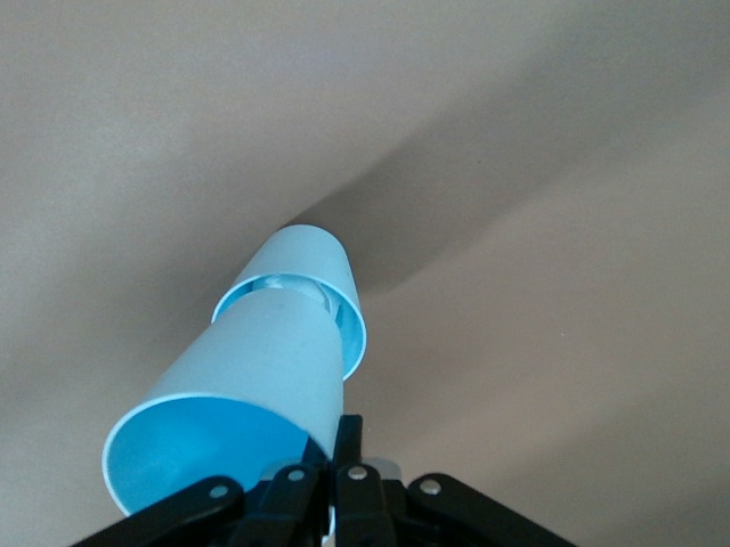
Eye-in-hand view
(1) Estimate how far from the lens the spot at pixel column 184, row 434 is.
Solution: Depth: 18.0 cm.
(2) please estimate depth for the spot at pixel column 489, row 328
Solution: Its depth is about 31.5 cm.
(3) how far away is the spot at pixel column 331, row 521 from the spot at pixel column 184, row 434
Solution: Close to 8.2 cm.
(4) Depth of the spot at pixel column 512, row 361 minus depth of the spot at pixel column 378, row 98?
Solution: 9.4 cm farther.
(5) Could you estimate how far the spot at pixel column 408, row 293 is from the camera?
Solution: I'd say 29.8 cm.
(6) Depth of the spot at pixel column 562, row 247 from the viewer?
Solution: It's about 28.4 cm away.
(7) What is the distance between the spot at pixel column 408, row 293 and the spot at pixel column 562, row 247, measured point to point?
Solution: About 10.4 cm, straight-line.
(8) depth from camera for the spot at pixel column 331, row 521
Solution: Its depth is about 12.9 cm.
